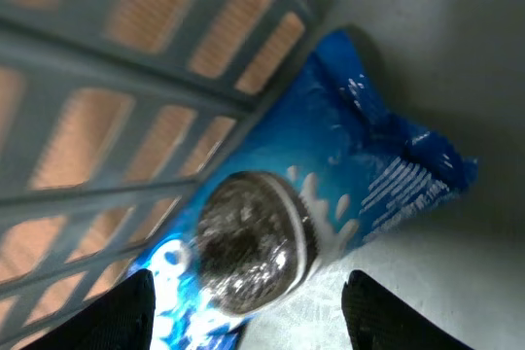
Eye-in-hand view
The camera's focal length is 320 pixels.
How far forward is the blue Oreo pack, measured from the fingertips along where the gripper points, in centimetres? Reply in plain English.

Still 1.3 cm.

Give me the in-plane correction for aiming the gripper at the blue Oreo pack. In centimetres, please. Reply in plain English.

3.7 cm to the right and 3.4 cm up to line up with the blue Oreo pack.

